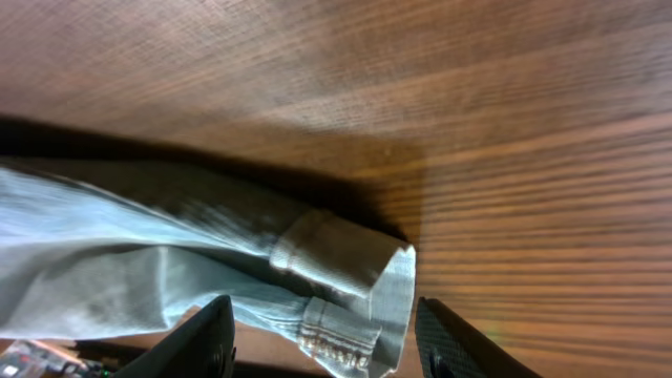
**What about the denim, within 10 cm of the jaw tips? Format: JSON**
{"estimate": false}

